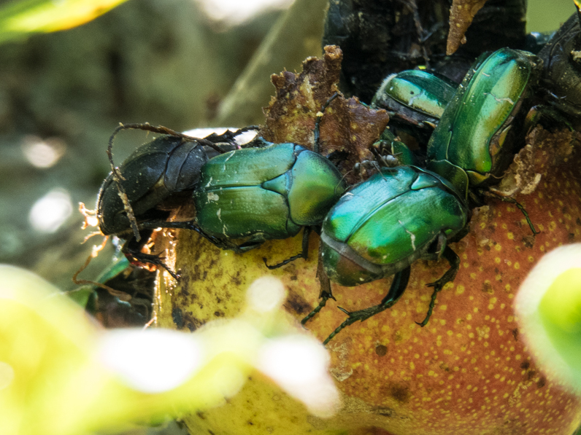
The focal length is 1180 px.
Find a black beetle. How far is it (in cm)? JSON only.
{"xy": [154, 184], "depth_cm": 14.9}
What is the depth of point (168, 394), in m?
0.099
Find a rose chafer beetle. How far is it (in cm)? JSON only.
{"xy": [391, 234], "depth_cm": 13.6}
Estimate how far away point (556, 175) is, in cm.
15.2
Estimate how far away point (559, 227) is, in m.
0.149
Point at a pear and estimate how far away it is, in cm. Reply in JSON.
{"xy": [396, 374], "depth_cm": 14.3}
